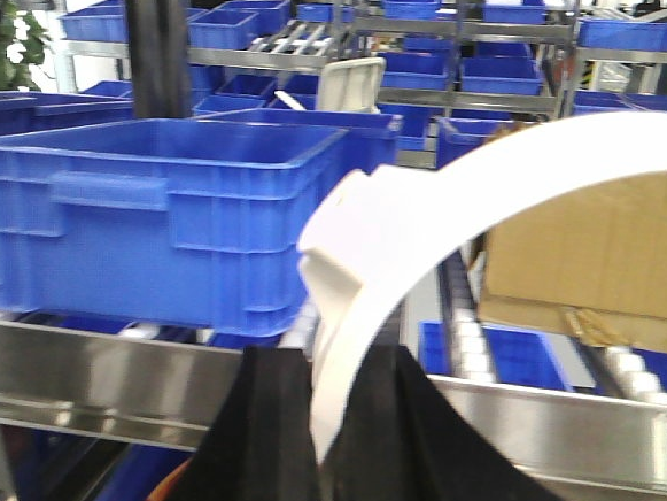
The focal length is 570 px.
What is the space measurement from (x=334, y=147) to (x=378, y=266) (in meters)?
0.68

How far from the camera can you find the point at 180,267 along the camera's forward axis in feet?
1.74

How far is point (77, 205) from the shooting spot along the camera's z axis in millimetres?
525

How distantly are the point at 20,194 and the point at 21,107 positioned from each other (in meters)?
0.45

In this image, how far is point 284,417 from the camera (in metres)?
0.10

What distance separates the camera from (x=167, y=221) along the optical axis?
51.7 centimetres

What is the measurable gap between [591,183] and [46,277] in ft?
1.83

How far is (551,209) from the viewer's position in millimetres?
567

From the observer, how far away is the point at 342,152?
2.874 ft

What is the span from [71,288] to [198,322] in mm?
129

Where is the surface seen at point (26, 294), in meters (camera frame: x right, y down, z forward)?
(-0.302, 0.043, 0.560)

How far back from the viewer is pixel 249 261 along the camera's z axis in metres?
0.52

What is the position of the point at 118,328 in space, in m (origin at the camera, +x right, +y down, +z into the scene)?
(-0.220, 0.079, 0.584)

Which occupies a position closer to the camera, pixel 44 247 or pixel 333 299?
pixel 333 299

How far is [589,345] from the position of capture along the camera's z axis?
1.967 ft

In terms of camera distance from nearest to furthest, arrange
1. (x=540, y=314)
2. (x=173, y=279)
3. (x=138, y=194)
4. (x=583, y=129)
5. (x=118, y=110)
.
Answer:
(x=583, y=129), (x=138, y=194), (x=173, y=279), (x=540, y=314), (x=118, y=110)

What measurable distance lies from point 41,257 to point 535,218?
486mm

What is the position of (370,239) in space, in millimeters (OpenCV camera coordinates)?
(7, -2, 105)

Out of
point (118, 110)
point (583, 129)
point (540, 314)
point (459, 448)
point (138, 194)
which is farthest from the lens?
point (118, 110)

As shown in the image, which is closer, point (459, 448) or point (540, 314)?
point (459, 448)

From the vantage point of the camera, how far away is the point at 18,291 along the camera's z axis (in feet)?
1.83

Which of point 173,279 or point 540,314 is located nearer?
point 173,279
